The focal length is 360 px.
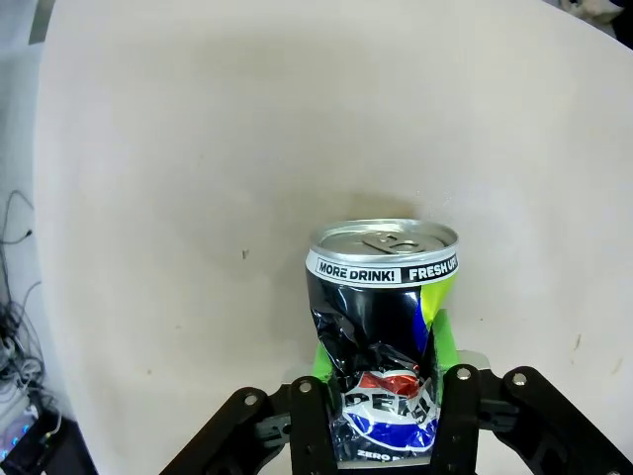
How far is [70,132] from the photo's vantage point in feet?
0.48

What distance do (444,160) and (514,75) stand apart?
0.05m

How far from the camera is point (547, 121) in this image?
0.14 m

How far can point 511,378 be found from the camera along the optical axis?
0.09 metres

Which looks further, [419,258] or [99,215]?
[99,215]

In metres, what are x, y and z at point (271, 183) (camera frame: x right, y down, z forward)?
(-0.019, -0.025, 0.151)

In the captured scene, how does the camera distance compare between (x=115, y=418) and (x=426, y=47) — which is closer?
(x=426, y=47)

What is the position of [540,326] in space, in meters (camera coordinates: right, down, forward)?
(0.121, 0.045, 0.164)

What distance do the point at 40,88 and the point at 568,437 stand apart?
26.6 cm

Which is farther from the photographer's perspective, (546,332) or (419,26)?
(546,332)

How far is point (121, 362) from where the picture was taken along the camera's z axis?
7.29 inches

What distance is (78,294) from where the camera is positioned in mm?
174

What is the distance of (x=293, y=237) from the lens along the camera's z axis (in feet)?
0.52

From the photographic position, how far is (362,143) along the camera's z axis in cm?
14.5

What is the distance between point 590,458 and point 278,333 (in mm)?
144

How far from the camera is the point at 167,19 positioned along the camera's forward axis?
13.2 cm

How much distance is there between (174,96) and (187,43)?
25mm
